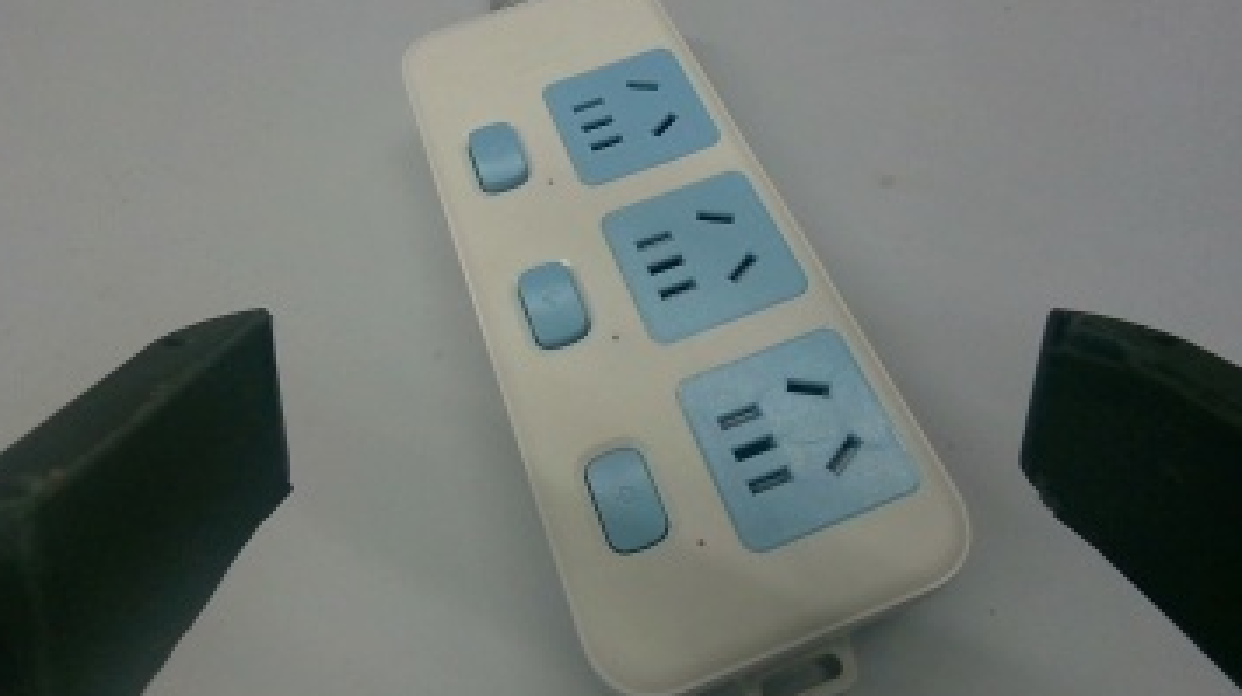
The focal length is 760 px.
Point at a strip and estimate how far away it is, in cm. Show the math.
Position in the image: (683, 341)
Edges: (501, 387), (793, 215)
Apparent span = sqrt((793 - 501)^2 + (387 - 215)^2) = 339 px
True span: about 7.2 cm
Depth = focal length * true span / apparent span = 760 * 7.2 / 339 = 16.1 cm
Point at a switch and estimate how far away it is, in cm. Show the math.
Position in the image: (551, 302)
Edges: (524, 315), (578, 297)
Apparent span = sqrt((578 - 524)^2 + (315 - 297)^2) = 57 px
True span: about 1.1 cm
Depth = focal length * true span / apparent span = 760 * 1.1 / 57 = 14.7 cm
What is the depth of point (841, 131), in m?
0.211
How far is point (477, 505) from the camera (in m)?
0.169
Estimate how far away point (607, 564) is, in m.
0.132
